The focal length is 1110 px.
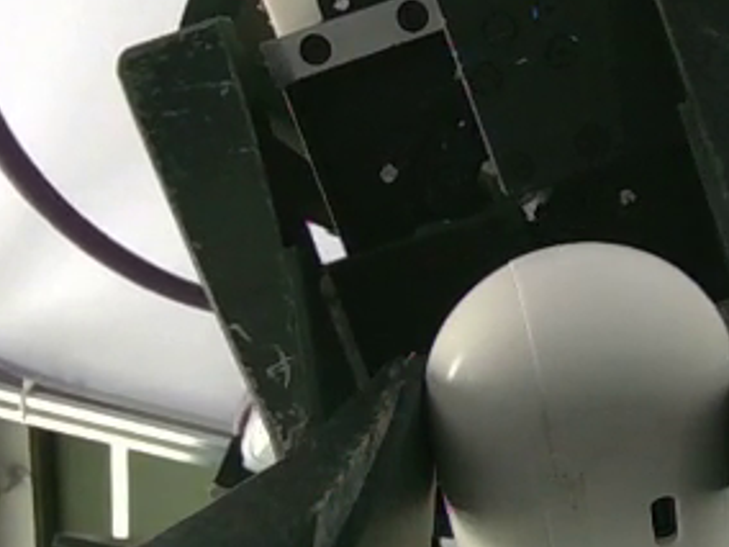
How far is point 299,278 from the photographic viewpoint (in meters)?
0.189

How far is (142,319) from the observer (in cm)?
101.5

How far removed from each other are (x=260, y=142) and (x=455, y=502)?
0.289ft

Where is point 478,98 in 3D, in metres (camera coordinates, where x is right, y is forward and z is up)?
(0.022, 0.208, 0.033)

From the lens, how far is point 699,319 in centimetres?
12.6

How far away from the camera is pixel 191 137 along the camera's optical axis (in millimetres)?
202

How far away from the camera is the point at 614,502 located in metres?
0.127

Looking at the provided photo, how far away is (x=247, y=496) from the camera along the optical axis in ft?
0.321

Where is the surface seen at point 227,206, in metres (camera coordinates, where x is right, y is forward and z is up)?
(-0.022, 0.198, 0.012)

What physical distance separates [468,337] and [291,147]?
0.097m

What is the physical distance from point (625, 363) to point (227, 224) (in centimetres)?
9.2

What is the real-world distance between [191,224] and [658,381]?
0.100 m

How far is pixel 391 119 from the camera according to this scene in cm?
22.3

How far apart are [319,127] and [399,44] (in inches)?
0.91

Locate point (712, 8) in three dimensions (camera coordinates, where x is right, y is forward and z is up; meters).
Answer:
(0.058, 0.178, 0.044)

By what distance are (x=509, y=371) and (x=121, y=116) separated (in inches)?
32.69

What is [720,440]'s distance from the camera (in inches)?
5.02

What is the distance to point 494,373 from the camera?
127 millimetres
